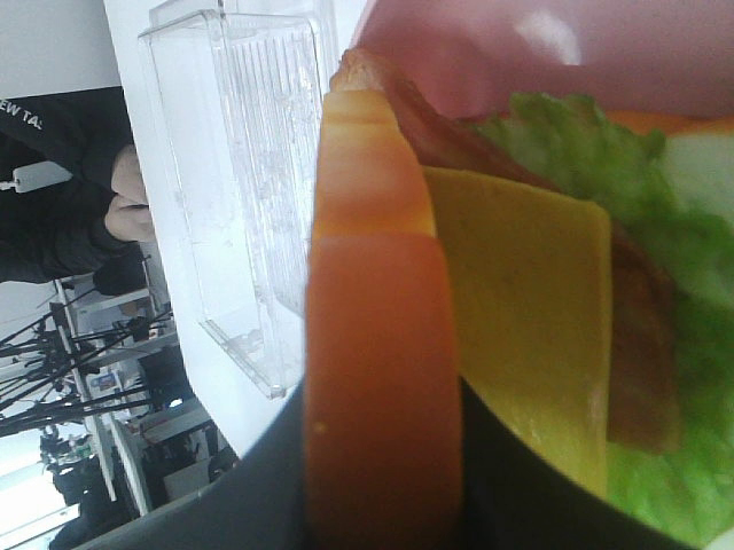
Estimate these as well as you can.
Comparing the surface at (454,480) and the surface at (515,97), the more distant object is the surface at (515,97).
Of the surface at (78,235) and the surface at (518,444), the lower depth value goes to the surface at (518,444).
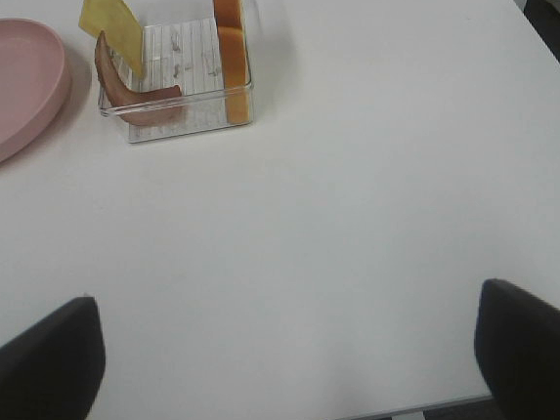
Comparing the surface at (254,105) and the surface at (299,284), the more distant object is the surface at (254,105).
Of the surface at (6,105) and the surface at (432,408), the lower depth value goes to the surface at (432,408).
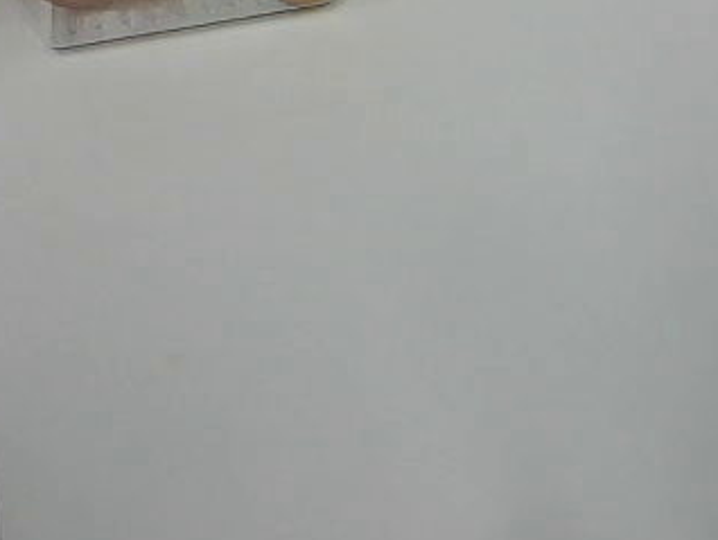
Comparing the surface at (680,500) and the surface at (48,238), the more distant object is the surface at (48,238).
Of the surface at (95,434) and the surface at (177,53), the lower depth value goes to the surface at (95,434).
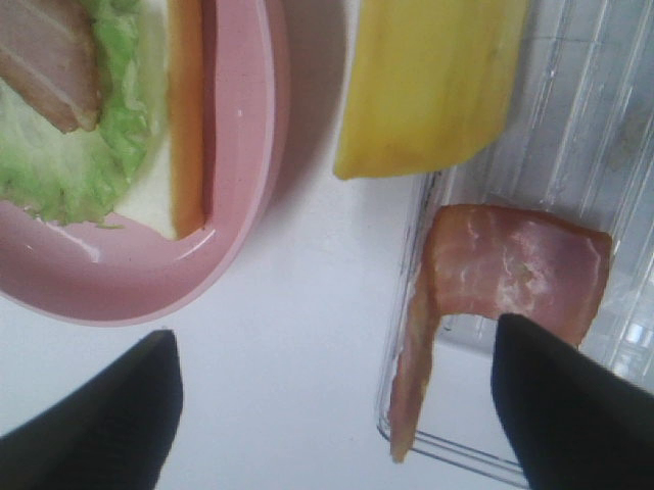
Comparing the surface at (5,403) and the surface at (231,457), the more distant object is the surface at (5,403).
Of the surface at (306,406) and the surface at (40,397), the lower depth value goes to the surface at (306,406).
